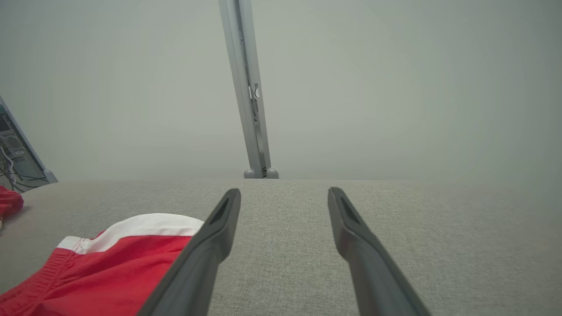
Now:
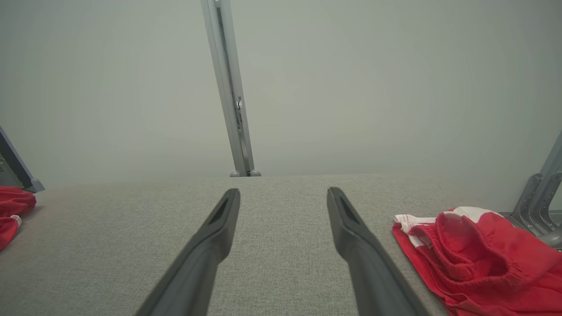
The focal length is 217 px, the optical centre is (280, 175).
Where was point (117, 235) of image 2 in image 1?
hidden
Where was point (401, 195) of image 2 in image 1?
[469, 216]
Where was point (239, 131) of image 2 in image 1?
[254, 123]
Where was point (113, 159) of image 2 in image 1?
[122, 152]
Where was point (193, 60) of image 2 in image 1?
[204, 41]
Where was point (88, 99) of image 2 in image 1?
[94, 87]
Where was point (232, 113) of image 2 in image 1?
[247, 103]
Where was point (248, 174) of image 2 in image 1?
[264, 171]
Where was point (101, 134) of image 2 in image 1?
[109, 125]
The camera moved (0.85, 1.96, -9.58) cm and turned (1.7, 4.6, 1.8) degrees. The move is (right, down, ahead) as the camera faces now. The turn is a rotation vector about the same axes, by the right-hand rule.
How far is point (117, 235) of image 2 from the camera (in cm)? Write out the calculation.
In image 1: hidden, so can't triangulate
Depth by eye ≈ 33.5 cm
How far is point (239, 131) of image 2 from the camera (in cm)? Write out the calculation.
In image 1: (254, 123)
Lens distortion: small
With the camera's turn undone = (254, 123) rotated by (-1.7, -4.6, -1.8) degrees = (235, 130)
Disparity in x = 235 − 239 = -4 px, too small to triangulate
Depth by eye ≈ 75.3 cm
